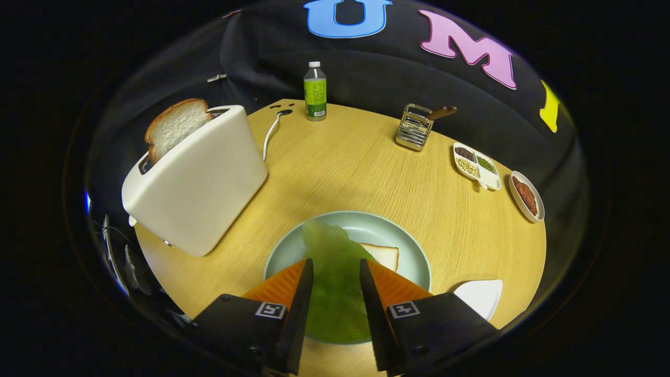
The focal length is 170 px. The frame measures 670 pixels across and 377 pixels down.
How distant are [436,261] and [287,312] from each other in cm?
22.6

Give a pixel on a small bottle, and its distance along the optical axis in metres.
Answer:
(314, 91), 0.381 metres

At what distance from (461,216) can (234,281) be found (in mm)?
398

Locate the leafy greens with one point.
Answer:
[335, 283]

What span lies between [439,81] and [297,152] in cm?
51.0

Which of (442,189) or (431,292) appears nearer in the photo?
(431,292)

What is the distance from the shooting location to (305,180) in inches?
12.13

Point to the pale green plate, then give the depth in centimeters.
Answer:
(413, 262), 19.9 centimeters

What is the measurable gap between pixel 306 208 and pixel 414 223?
17.4 cm

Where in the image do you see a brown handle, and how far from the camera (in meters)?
[442,111], 0.248 meters

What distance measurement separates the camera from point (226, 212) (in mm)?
218

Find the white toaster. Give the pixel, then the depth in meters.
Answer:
[197, 184], 0.153 meters

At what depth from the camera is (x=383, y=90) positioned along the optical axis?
1.548 ft

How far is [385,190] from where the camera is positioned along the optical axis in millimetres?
298

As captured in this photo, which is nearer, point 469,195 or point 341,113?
point 469,195

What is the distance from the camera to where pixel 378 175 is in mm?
326

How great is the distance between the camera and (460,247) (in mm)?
220

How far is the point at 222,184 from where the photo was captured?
0.196 meters

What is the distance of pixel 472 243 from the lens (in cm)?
22.4

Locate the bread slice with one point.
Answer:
(384,255)

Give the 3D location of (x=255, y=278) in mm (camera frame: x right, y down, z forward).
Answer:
(-115, 129, 185)

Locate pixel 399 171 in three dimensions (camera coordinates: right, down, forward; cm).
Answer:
(12.2, -5.7, 33.7)

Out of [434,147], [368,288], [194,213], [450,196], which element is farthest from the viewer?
[434,147]
